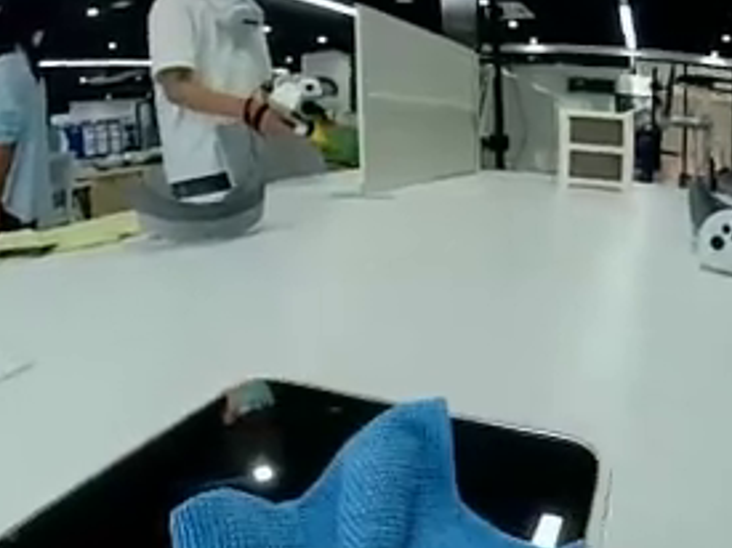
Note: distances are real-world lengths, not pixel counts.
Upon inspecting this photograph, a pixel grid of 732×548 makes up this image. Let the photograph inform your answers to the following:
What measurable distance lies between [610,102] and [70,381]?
22.144 ft

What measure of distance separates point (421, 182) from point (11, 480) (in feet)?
3.778

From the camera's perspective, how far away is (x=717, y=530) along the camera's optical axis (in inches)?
5.55

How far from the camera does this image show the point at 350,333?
0.327m

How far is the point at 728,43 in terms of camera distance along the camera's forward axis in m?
5.535

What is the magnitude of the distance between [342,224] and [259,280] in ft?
0.905

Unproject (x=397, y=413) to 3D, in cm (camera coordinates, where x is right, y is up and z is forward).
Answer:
(0.9, -3.9, 15.3)

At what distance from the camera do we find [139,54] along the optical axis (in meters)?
5.505

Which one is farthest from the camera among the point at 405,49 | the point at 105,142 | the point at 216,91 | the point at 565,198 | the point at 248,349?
the point at 105,142

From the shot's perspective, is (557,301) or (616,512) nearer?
(616,512)

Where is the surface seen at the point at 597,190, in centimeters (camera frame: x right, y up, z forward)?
(51.5, 19.8, 117.6)

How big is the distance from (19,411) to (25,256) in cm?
51.5

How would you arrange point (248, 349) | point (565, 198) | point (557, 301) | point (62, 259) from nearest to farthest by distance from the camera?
point (248, 349), point (557, 301), point (62, 259), point (565, 198)

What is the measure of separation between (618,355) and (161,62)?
1391 millimetres

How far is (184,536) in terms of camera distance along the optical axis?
0.116 metres

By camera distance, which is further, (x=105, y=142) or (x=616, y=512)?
(x=105, y=142)

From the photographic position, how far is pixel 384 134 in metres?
1.086

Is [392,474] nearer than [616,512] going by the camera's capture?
Yes

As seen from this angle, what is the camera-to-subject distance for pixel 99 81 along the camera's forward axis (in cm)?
540.1

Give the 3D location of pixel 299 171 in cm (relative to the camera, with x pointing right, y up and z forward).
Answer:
(-19.0, 29.9, 160.6)

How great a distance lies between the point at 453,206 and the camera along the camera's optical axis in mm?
871

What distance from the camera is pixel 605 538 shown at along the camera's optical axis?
146mm

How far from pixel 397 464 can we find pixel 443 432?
0.062ft
